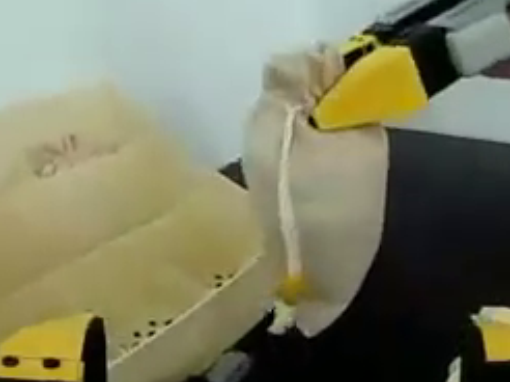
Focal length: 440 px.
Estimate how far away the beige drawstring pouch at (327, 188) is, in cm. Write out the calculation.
Real span ≈ 5.9 cm
Opposite edges: (253, 204), (385, 177)
Apparent span = √((385 - 253)² + (204 - 177)²) = 135 px
Distance from the camera = focal length × real span / apparent span = 440 × 5.9 / 135 = 19.2 cm
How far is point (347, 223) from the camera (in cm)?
18.2
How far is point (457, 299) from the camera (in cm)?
27.7
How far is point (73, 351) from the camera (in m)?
0.082
